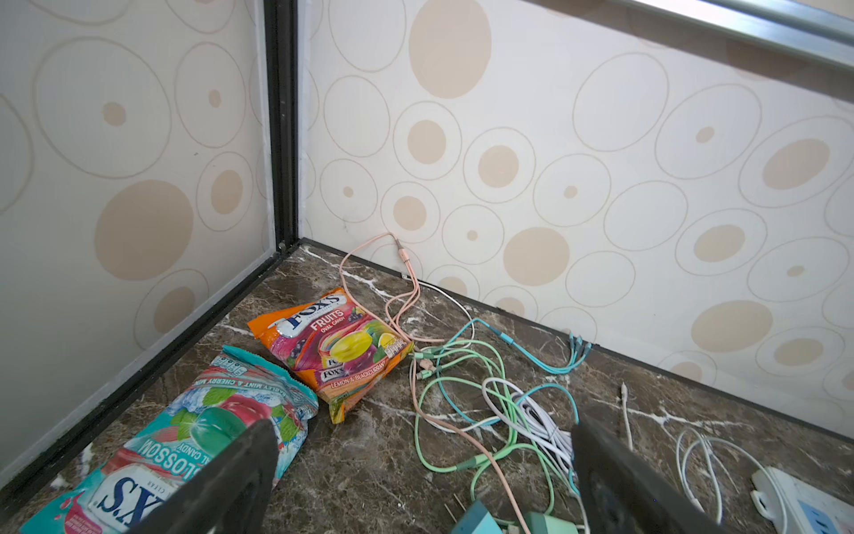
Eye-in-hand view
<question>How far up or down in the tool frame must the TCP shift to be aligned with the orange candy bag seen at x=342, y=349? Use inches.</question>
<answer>down by 6</answer>
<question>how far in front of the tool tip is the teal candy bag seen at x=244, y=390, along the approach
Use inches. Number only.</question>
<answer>6</answer>
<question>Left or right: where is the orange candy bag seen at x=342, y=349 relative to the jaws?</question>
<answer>left</answer>
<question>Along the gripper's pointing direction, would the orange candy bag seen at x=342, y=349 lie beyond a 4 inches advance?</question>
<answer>Yes</answer>
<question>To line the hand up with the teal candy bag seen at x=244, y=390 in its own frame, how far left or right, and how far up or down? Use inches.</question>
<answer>left by 7, down by 5</answer>
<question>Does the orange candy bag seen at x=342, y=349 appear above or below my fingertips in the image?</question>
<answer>Above</answer>
